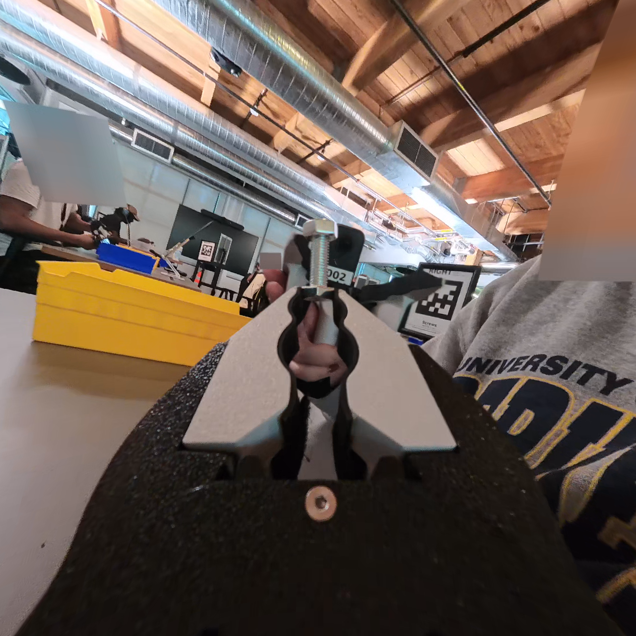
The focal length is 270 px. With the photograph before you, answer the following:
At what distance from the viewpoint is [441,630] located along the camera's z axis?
1.45 inches

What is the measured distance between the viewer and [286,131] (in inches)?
150.14

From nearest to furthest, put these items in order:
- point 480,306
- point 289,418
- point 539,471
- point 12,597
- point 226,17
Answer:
point 289,418, point 12,597, point 539,471, point 480,306, point 226,17

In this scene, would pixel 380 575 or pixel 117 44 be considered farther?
pixel 117 44

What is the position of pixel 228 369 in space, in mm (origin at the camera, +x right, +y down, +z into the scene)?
(-28, 16, 84)

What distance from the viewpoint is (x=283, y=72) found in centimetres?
230.5

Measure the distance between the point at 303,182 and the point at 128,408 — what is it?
539.4 cm

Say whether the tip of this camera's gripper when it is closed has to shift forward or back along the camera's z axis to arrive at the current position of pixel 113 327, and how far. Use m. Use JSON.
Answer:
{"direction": "forward", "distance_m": 0.219}

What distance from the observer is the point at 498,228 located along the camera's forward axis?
4.670 metres

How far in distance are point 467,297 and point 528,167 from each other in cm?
387.2

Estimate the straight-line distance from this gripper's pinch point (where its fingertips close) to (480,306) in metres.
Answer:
0.309

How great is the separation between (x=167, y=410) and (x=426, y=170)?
373.3 cm

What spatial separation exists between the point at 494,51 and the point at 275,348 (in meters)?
3.685

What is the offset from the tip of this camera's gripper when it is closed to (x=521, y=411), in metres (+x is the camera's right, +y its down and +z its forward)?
(0.193, 0.103, 0.100)

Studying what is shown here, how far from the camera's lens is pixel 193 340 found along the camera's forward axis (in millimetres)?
415

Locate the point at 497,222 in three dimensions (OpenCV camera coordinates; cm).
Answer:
(309.2, -164.4, 459.1)

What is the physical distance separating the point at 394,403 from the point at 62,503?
21.0 cm

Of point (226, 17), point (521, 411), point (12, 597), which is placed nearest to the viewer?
point (12, 597)

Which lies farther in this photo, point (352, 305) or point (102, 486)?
point (352, 305)

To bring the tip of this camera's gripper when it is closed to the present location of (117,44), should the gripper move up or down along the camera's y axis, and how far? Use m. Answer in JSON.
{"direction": "up", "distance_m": 3.748}

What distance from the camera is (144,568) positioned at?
4.2 centimetres

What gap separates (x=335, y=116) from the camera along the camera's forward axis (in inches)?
103.20

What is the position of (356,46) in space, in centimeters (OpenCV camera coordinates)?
(39.5, -280.4, 275.3)

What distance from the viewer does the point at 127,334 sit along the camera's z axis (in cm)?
38.0

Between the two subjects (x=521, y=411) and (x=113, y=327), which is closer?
(x=521, y=411)

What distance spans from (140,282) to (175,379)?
284mm

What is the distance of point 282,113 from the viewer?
4118 mm
